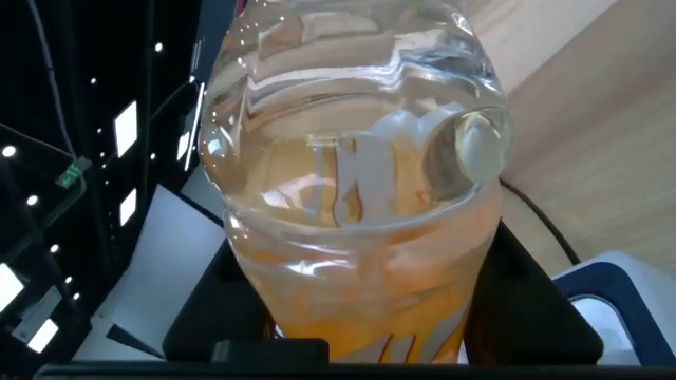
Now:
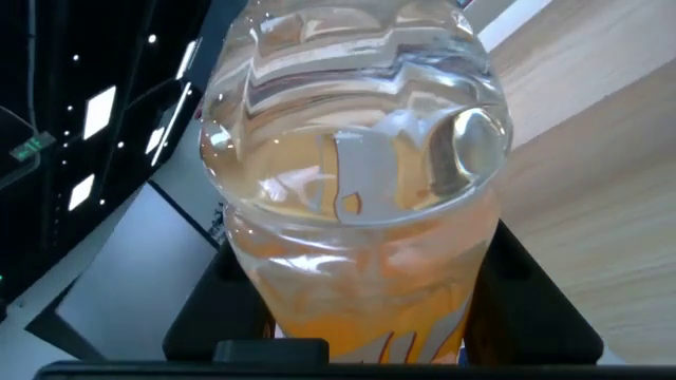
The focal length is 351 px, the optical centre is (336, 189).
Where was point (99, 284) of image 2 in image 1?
[142, 289]
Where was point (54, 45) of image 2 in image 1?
[71, 73]
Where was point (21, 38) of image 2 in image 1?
[41, 72]
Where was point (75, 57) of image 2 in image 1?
[92, 80]
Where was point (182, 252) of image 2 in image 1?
[210, 247]
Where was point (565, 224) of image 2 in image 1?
[602, 144]
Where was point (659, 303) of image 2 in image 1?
out of view
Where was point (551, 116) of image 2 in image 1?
[571, 23]
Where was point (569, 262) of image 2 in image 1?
[612, 187]
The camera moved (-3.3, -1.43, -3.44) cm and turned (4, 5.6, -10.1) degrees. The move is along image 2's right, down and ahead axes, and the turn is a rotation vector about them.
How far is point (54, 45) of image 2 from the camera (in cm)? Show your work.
Same point in image 1: (71, 73)
Lens distortion: small
With the camera's turn undone = (71, 73) rotated by (-4, -5.6, 10.1) degrees = (46, 42)
Disparity in x = 46 - 54 = -8 px, too small to triangulate
Depth by eye ≈ 251.5 cm
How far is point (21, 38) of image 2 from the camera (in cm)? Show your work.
Same point in image 1: (41, 72)
Lens distortion: small
With the camera's turn undone = (41, 72) rotated by (-4, -5.6, 10.1) degrees = (12, 34)
Disparity in x = 12 - 21 = -9 px, too small to triangulate
Depth by eye ≈ 232.4 cm
